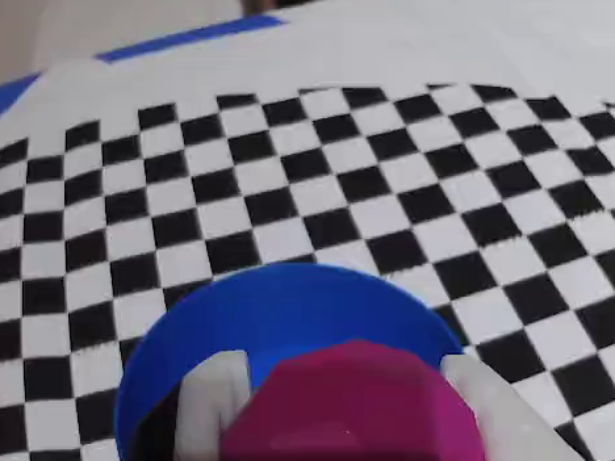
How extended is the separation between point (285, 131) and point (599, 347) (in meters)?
0.177

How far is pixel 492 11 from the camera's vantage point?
0.410 metres

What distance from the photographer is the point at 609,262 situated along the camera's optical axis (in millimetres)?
268

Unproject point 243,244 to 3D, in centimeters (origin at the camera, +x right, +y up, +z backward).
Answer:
(-2.6, -0.6, -29.2)

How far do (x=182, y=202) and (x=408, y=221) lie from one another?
9.9cm

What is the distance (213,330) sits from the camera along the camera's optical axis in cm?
23.7

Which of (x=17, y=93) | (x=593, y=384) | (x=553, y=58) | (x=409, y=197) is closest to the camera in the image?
(x=593, y=384)

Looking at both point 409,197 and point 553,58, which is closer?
point 409,197

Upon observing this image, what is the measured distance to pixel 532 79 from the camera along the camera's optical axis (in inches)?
14.03

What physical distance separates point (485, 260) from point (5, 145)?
258 mm

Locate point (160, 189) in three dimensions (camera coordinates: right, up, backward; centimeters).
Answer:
(-6.7, 1.9, -32.0)

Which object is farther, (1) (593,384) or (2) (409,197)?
(2) (409,197)

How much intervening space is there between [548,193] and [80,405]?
21.0 centimetres

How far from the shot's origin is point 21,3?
107.4 cm

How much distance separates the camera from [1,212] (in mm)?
317

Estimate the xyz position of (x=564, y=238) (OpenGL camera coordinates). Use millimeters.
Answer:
(104, -3, -279)

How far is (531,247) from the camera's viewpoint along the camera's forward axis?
277mm

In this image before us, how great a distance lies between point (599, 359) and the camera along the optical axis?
0.238 meters

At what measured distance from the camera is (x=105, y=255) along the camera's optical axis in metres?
0.294

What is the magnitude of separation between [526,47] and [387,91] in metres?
0.091

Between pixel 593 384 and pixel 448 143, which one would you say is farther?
pixel 448 143

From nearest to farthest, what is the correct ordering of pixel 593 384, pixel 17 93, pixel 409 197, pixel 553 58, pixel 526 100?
pixel 593 384, pixel 409 197, pixel 526 100, pixel 553 58, pixel 17 93

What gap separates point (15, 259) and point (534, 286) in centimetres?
22.0
